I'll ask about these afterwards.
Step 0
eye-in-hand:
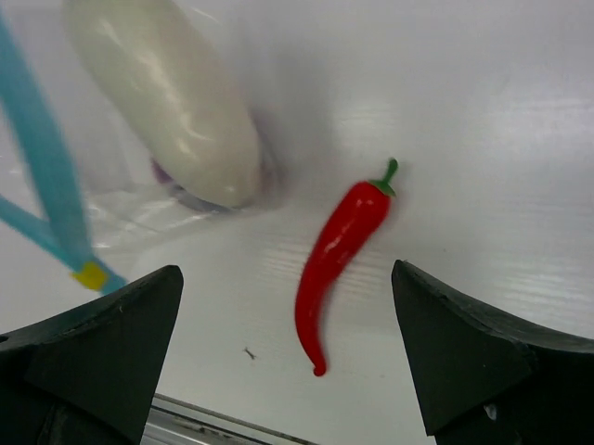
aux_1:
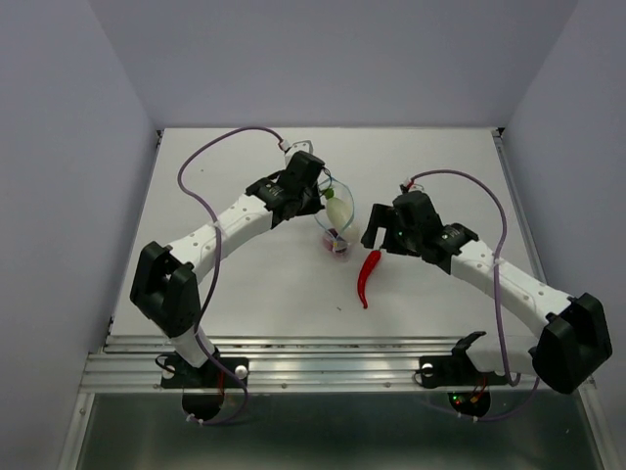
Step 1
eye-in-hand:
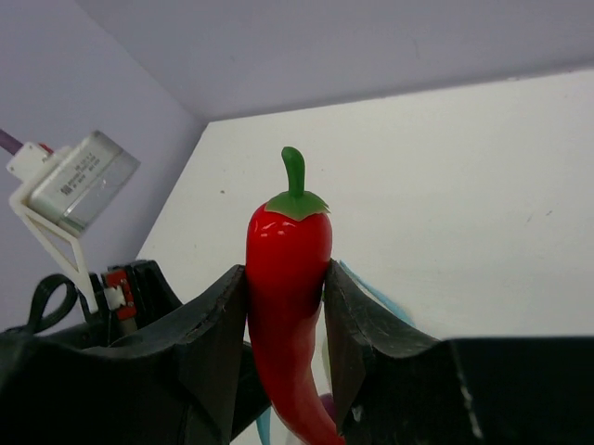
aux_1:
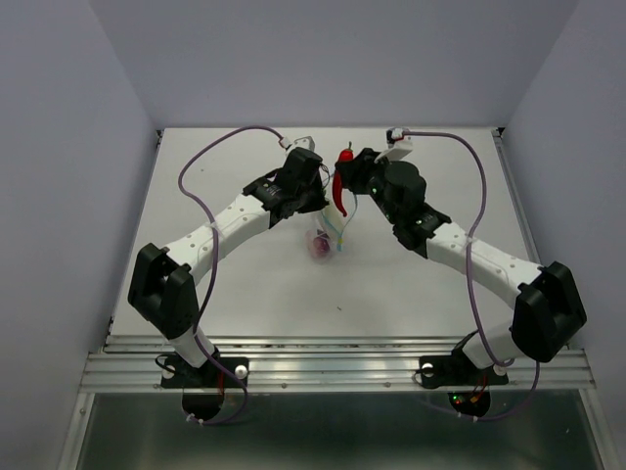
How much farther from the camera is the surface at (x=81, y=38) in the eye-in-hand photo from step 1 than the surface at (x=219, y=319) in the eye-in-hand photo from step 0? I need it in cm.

32.3 cm

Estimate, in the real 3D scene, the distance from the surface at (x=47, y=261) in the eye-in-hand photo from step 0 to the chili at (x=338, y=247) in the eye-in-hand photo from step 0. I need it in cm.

approx. 33.5 cm

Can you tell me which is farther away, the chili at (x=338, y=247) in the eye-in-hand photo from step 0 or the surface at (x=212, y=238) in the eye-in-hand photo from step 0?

the surface at (x=212, y=238) in the eye-in-hand photo from step 0

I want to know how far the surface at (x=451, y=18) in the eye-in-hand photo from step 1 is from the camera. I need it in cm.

approx. 44.6 cm

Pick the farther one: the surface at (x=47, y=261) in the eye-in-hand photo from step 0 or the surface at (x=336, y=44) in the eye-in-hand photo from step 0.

the surface at (x=47, y=261) in the eye-in-hand photo from step 0

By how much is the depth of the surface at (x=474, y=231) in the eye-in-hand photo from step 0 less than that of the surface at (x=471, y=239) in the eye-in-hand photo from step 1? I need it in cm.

15.1 cm

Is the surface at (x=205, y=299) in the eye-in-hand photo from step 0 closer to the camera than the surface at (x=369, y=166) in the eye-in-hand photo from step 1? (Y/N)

Y

